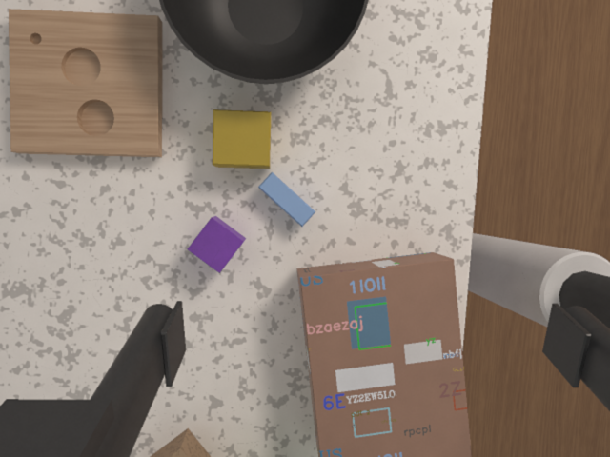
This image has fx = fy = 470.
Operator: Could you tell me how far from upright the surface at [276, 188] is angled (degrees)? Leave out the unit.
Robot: 90
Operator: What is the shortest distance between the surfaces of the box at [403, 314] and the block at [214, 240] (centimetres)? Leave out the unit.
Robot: 6.0
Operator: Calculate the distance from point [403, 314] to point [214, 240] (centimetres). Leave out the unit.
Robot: 18.8
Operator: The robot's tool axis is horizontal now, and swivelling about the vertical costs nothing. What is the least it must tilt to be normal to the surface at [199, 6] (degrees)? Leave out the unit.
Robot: 44
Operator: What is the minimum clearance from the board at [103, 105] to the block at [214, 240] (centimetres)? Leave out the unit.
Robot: 7.8
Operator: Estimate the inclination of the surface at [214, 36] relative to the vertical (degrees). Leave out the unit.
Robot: 47
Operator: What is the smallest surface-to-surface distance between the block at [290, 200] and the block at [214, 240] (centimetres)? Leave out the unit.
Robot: 4.7
